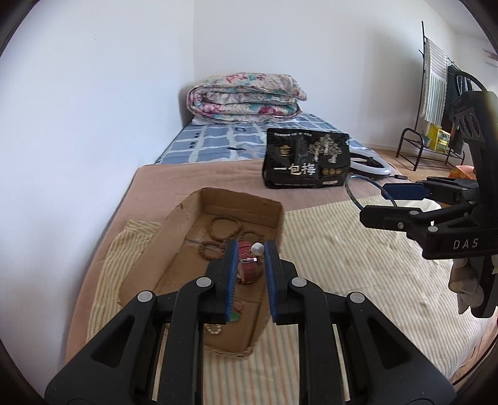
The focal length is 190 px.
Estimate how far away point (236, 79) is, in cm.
98.3
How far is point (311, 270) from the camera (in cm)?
28.7
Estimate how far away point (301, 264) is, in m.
0.298
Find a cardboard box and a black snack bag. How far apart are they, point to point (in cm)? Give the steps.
Cardboard box: at (170, 262), depth ~ 28.3 cm
Black snack bag: at (299, 158), depth ~ 46.5 cm
Offset in the image plane ~ 32.6 cm
Depth offset = 46.5 - 28.3 = 18.2 cm
Distance = sqrt(offset in the image plane**2 + depth offset**2) = sqrt(32.6**2 + 18.2**2) = 37.3 cm
